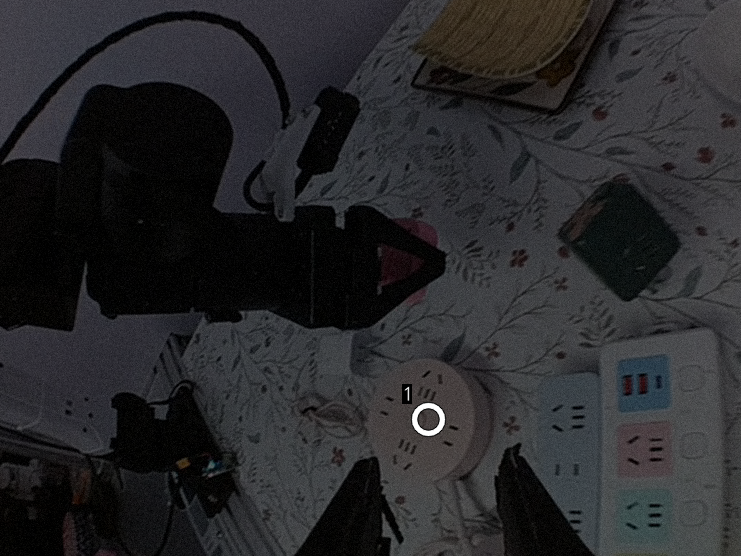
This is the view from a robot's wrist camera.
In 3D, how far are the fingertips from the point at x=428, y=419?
26 centimetres
